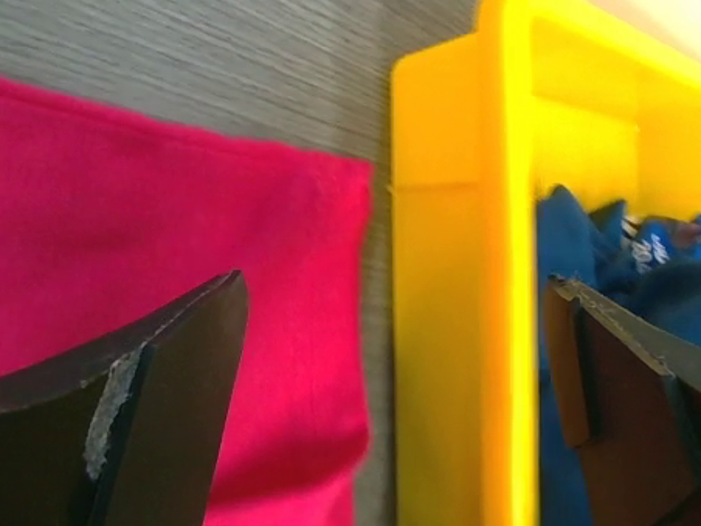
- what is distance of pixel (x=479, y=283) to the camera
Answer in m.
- 0.179 m
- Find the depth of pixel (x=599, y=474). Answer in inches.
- 4.5 in
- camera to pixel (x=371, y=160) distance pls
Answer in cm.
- 21.7 cm
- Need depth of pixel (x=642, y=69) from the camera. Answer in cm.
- 23.7 cm
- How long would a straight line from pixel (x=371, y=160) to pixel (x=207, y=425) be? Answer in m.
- 0.118 m
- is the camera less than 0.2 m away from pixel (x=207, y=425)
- Yes
